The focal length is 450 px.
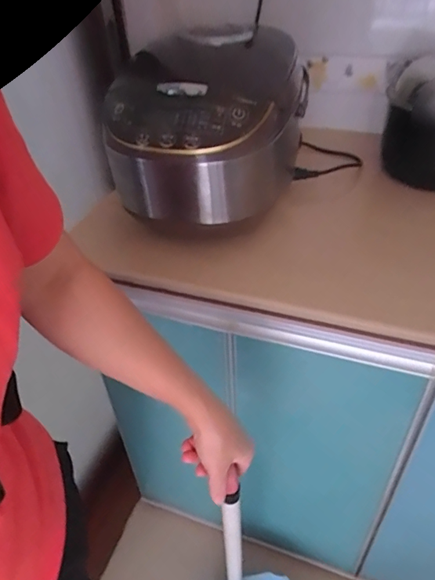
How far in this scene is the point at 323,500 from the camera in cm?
104.6

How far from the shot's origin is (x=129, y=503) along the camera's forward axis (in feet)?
3.801

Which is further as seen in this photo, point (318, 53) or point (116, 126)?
point (318, 53)

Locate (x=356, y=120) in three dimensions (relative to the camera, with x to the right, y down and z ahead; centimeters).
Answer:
(28.7, -35.0, 92.0)

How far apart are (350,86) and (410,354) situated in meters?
0.661

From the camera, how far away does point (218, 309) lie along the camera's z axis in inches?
24.02

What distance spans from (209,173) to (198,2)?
56.2cm

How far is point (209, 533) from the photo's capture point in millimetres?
1108

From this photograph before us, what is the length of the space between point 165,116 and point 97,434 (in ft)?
2.936

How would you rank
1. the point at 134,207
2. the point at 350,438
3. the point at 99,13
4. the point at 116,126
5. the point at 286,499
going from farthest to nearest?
the point at 286,499 > the point at 350,438 > the point at 99,13 > the point at 134,207 > the point at 116,126

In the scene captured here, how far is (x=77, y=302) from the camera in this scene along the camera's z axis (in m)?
0.406

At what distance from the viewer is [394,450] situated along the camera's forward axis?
92.8cm

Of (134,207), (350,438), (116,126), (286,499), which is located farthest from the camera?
(286,499)

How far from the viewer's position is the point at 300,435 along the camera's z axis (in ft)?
3.475

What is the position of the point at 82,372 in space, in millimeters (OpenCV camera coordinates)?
(-353, 215, 1169)

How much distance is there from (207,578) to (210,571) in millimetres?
17

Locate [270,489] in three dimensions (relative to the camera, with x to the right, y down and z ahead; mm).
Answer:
(131, 492, 1102)

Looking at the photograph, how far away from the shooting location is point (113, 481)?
3.869ft

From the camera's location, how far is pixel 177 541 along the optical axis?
1.104 m

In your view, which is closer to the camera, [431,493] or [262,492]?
[431,493]

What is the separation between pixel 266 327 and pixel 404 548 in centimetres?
71.3

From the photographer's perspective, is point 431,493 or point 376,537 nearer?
point 431,493

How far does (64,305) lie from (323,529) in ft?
3.041
